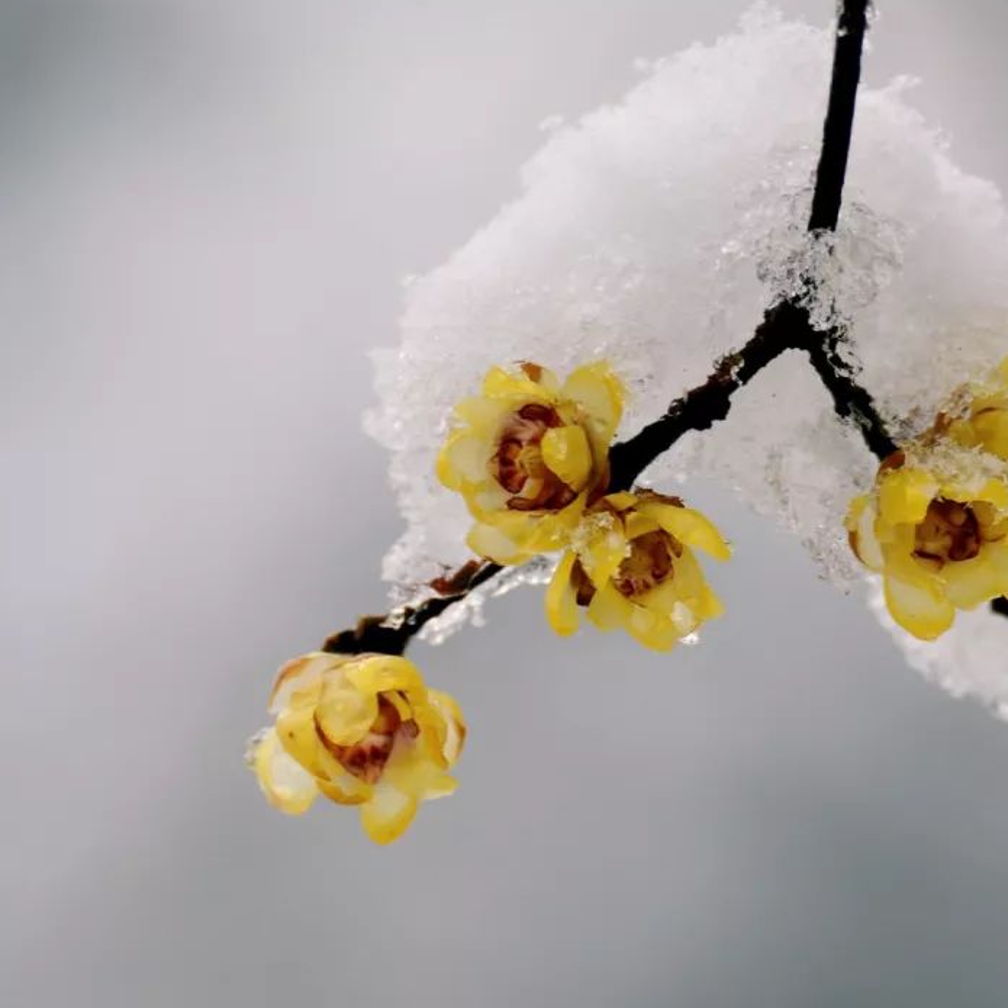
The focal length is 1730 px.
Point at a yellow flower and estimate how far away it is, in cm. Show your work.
Pixel: (357, 738)
Opposite edges: (260, 733), (460, 750)
Apparent span = √((460 - 260)² + (750 - 733)²) = 201 px
Actual span ≈ 2.1 cm
Depth = focal length × actual span / apparent span = 1730 × 2.1 / 201 = 18.1 cm
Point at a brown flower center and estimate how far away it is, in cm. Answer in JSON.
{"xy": [530, 461], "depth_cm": 16.5}
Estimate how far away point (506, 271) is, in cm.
18.6
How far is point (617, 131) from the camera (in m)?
0.195
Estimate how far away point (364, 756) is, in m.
0.180
